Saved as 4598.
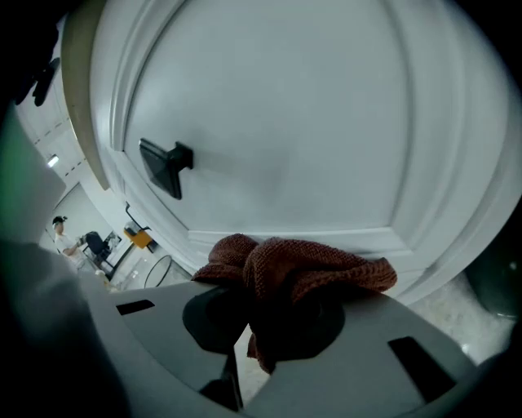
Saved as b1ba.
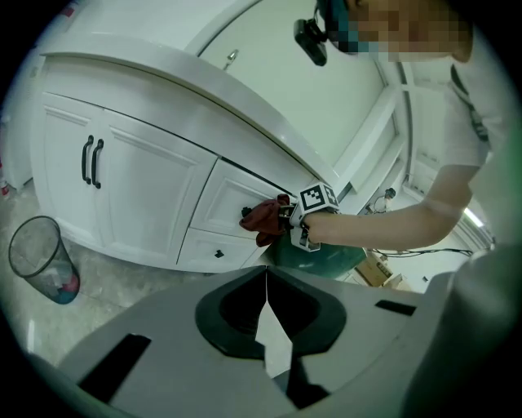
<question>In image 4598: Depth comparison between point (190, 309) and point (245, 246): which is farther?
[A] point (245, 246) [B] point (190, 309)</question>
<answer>A</answer>
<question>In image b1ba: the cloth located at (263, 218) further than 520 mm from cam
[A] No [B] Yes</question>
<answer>A</answer>
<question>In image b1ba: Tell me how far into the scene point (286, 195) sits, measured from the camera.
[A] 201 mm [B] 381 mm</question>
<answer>B</answer>
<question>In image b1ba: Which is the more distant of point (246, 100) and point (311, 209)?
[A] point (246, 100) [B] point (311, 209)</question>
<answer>B</answer>
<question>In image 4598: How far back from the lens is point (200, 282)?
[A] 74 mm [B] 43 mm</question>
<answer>A</answer>
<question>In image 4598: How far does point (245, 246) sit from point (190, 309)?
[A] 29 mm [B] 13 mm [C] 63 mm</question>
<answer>C</answer>
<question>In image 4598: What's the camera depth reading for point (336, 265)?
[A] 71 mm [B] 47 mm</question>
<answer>A</answer>
